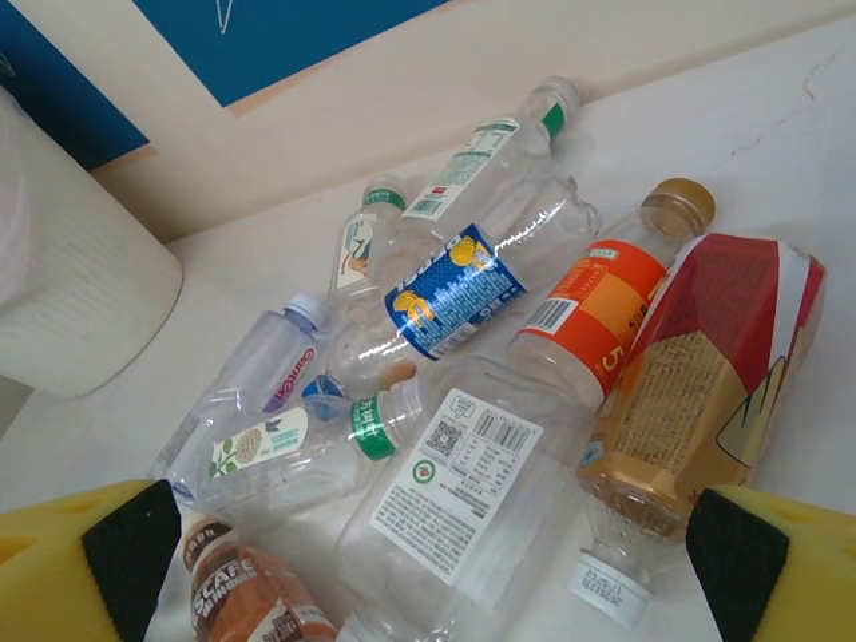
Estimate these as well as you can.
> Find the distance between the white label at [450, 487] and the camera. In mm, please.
Depth: 261 mm.
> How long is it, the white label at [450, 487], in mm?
It measures roughly 83 mm.
